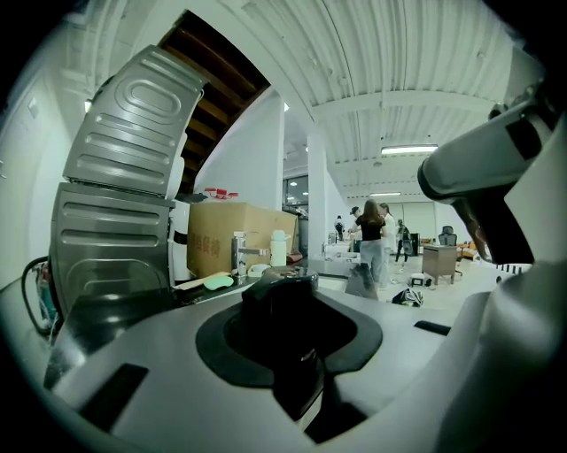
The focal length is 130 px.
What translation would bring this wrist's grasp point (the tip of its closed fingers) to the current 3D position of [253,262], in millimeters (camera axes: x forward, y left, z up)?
(465, 144, -103)

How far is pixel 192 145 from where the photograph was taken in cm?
137.0

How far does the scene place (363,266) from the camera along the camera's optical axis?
2.076 feet

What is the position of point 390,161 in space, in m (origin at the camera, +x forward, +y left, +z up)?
(2.588, -2.598, 1.621)

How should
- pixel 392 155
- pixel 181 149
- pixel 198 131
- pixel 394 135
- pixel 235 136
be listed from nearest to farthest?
pixel 181 149 < pixel 198 131 < pixel 235 136 < pixel 394 135 < pixel 392 155

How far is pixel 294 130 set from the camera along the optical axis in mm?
3230

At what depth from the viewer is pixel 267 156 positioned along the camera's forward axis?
121.9 cm

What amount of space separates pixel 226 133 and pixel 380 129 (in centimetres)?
260.3

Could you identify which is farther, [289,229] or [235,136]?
[235,136]

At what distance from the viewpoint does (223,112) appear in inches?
50.17

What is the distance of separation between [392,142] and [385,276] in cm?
261.9

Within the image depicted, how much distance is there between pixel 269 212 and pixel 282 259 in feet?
0.824

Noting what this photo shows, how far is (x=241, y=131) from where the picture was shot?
4.819 feet

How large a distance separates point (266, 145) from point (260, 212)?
98.1cm

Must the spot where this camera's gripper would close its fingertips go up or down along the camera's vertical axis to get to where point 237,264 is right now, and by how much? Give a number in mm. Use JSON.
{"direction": "down", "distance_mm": 85}

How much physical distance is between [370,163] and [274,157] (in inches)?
116.11

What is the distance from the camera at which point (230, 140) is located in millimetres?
1558

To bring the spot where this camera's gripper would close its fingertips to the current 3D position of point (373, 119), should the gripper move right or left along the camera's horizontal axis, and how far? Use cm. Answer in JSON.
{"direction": "right", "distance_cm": 145.6}

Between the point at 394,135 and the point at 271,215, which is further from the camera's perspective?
the point at 394,135

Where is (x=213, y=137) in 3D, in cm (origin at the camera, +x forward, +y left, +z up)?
(141.7, 90.7, 115.8)

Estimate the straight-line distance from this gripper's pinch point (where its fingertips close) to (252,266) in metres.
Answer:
0.476

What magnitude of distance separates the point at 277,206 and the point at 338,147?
237.9 centimetres

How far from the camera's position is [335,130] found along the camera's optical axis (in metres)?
2.031

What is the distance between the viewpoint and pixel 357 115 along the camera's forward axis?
5.268 ft

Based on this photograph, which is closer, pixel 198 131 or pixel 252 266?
pixel 252 266

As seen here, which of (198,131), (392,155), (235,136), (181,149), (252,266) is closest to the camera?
(252,266)

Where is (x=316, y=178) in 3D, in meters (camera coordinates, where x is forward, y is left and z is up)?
(1.824, -0.462, 0.703)
